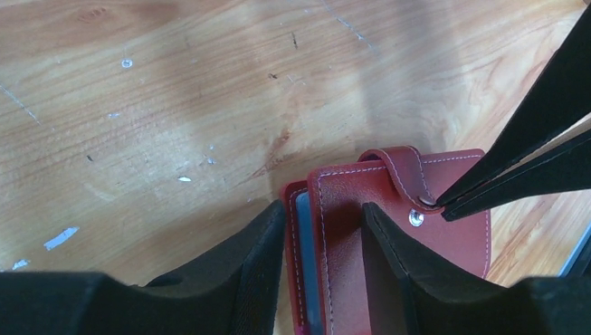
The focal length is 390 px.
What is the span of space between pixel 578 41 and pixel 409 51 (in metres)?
0.120

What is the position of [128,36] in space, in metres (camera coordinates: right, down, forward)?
(-0.051, -0.040, 0.123)

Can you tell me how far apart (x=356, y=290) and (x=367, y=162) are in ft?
0.162

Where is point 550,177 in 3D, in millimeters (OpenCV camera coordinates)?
(73, 3, 106)

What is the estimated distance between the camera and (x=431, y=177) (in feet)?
0.549

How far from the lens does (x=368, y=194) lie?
152 millimetres

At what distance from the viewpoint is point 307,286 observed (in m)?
0.150

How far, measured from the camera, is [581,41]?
0.266 feet

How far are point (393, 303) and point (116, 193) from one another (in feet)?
0.287

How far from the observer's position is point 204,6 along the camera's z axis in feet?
0.447

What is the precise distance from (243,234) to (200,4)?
81mm

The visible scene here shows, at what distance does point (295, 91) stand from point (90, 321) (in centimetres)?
13.2

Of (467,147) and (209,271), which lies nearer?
(209,271)

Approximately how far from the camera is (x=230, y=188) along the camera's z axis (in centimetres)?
14.3

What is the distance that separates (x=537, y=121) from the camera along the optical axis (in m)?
0.102

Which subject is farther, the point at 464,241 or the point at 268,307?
the point at 464,241

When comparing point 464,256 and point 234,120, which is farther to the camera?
point 464,256

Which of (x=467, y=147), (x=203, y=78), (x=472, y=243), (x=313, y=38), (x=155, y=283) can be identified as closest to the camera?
(x=155, y=283)

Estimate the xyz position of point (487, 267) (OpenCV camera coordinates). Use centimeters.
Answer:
(9.8, 5.1, 19.4)

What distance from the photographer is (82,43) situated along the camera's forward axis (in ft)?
0.381

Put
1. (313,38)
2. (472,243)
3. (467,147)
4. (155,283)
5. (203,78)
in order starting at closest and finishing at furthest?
(155,283) → (203,78) → (313,38) → (472,243) → (467,147)

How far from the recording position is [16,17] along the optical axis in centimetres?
10.8

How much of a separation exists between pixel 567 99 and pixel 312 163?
3.74 inches
